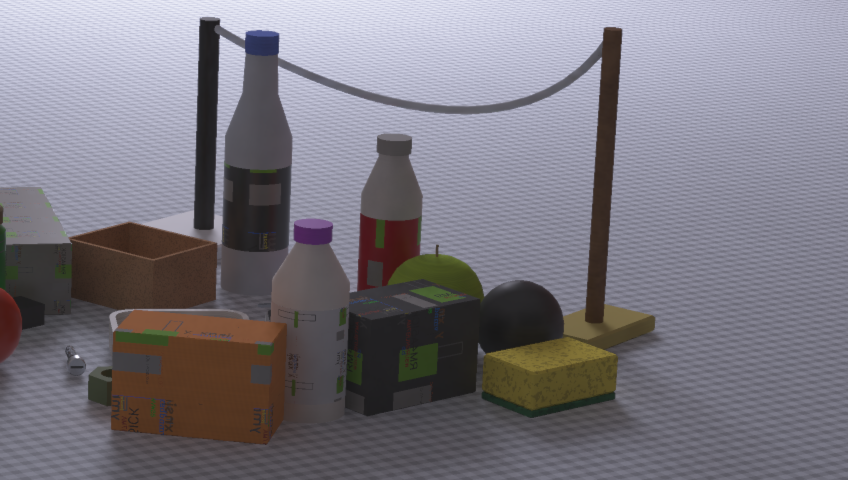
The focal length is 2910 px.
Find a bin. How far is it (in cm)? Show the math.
Location: (142, 268)
Endpoints: (72, 266), (216, 264)
Size in the image = sqrt((216 - 72)^2 + (266 - 264)^2) = 144 px
Physical size: about 12.5 cm
Distance = focal length * physical size / size in the image = 2910 * 12.5 / 144 = 252.6 cm
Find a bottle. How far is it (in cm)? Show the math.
Location: (389, 213)
Endpoints: (360, 211), (421, 213)
Size in the image = sqrt((421 - 360)^2 + (213 - 211)^2) = 61 px
Physical size: about 5.2 cm
Distance = focal length * physical size / size in the image = 2910 * 5.2 / 61 = 248.1 cm
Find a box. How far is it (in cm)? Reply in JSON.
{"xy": [410, 346], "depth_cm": 228.2}
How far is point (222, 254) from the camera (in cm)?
259.7
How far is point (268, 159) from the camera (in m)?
2.556
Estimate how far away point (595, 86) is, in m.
3.557
